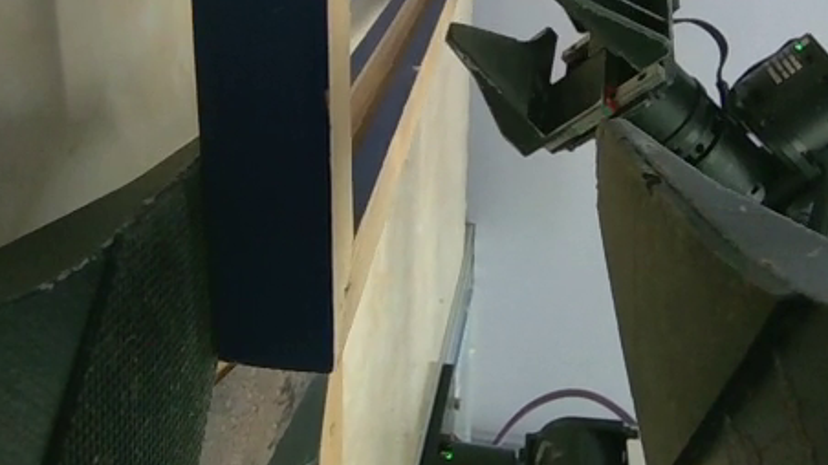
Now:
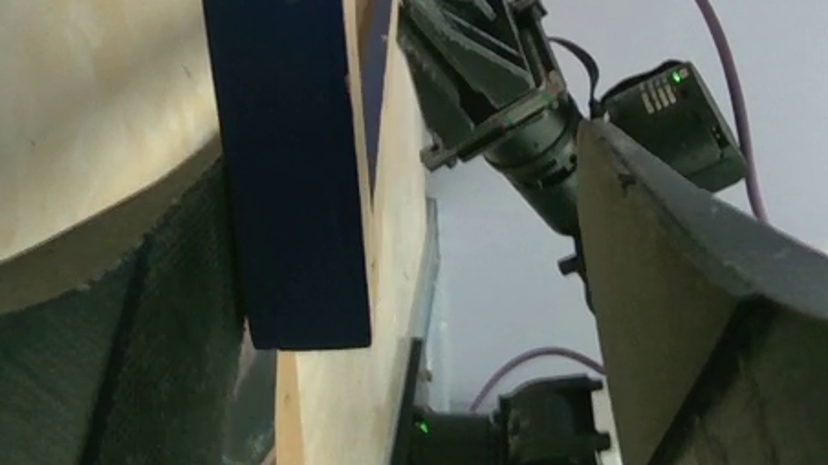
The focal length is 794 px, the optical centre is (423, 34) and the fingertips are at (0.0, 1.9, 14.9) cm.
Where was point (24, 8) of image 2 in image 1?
[141, 49]
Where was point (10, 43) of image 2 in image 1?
[127, 83]
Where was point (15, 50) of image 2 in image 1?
[131, 90]
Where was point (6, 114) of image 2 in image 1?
[118, 152]
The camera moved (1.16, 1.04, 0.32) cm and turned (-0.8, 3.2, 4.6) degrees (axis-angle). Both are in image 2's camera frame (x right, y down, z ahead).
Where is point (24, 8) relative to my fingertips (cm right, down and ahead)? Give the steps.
Same point in image 1: (141, 49)
Lens distortion: small
Without the rotation = (141, 49) rotated by (0.8, -3.2, -4.6) degrees = (92, 63)
Disparity in x = 92 - 24 = 68 px
Pixels from centre = 92 - 423 = -331 px
Depth = (focal length * move right - pixels from centre * move ahead) / disparity = (794 * 1.16 - (-331) * 0.32) / 68 = (921.04 - (-105.92)) / 68 = 1026.96 / 68 = 15.1 cm
Right of the camera = (x - centre x) * depth / focal length = (24 - 423) * 15.1 / 794 = -7.6 cm
Down from the camera = (y - centre y) * depth / focal length = (8 - 34) * 15.1 / 794 = -0.5 cm
From the fingertips = (right, down, depth) - fingertips = (-7.6, -0.5, 15.1) - (0.0, 1.9, 14.9) = (-7.6, -2.4, 0.2) cm
Between the fingers? no
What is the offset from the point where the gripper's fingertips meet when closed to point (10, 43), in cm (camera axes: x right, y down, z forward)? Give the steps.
Same point in image 1: (127, 83)
Lens distortion: small
Without the rotation = (127, 83) rotated by (0.8, -3.2, -4.6) degrees = (80, 99)
Disparity in x = 80 - 10 = 70 px
Pixels from centre = 80 - 423 = -343 px
Depth = (focal length * move right - pixels from centre * move ahead) / disparity = (794 * 1.16 - (-343) * 0.32) / 70 = (921.04 - (-109.76)) / 70 = 1030.8 / 70 = 14.7 cm
Right of the camera = (x - centre x) * depth / focal length = (10 - 423) * 14.7 / 794 = -7.6 cm
Down from the camera = (y - centre y) * depth / focal length = (43 - 34) * 14.7 / 794 = 0.2 cm
From the fingertips = (right, down, depth) - fingertips = (-7.6, 0.2, 14.7) - (0.0, 1.9, 14.9) = (-7.6, -1.7, -0.2) cm
Between the fingers? no
